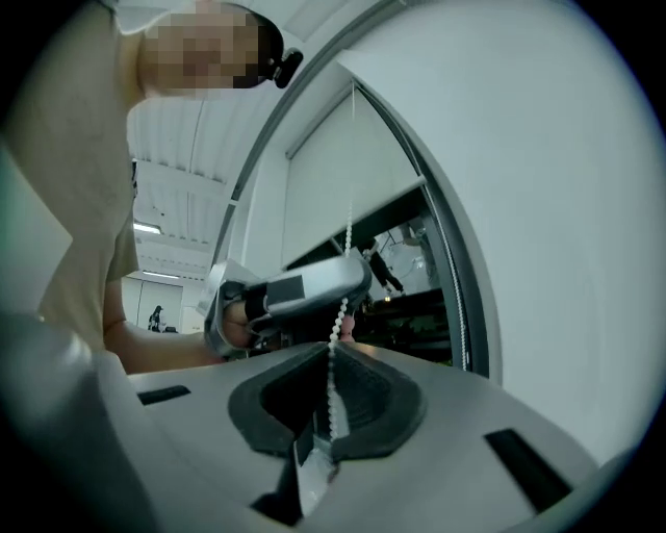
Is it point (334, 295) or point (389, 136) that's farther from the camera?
point (389, 136)
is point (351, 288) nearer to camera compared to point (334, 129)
Yes.
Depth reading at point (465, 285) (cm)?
27.3
